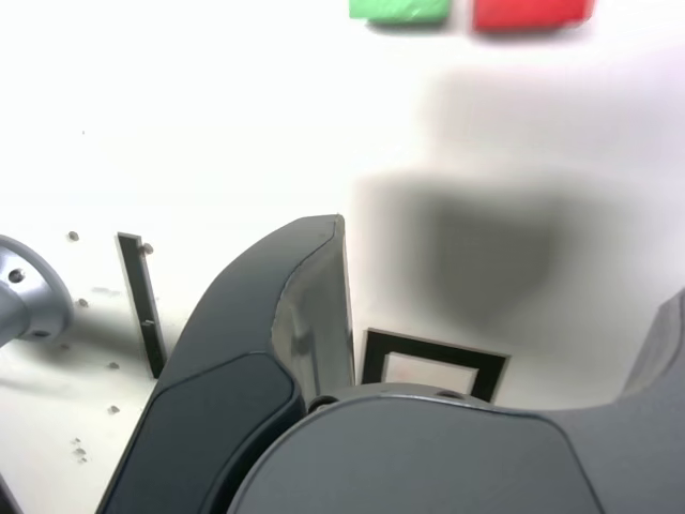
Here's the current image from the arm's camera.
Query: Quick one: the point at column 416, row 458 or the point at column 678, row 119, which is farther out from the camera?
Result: The point at column 678, row 119
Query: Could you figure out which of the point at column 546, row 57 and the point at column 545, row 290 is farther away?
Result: The point at column 545, row 290
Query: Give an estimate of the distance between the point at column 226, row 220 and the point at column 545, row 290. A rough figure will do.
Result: 8in
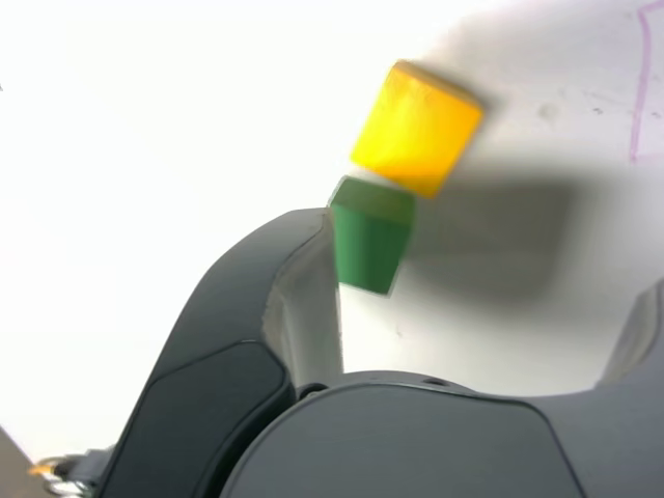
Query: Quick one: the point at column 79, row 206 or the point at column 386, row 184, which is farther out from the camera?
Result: The point at column 79, row 206
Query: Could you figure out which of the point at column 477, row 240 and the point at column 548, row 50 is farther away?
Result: The point at column 477, row 240
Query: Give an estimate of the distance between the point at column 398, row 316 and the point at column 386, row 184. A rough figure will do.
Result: 3in
